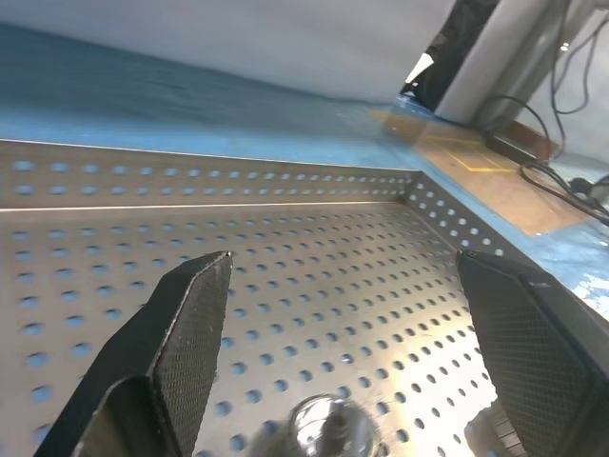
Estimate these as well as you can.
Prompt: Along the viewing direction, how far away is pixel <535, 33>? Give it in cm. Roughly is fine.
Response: 83cm

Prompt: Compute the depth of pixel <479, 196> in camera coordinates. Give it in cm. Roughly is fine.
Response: 53cm

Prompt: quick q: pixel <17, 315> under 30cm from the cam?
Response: yes

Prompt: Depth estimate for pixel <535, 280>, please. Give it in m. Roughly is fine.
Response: 0.07m

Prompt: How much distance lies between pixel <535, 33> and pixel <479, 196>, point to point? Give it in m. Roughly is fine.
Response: 0.57m

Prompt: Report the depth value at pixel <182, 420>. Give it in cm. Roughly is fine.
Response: 7cm

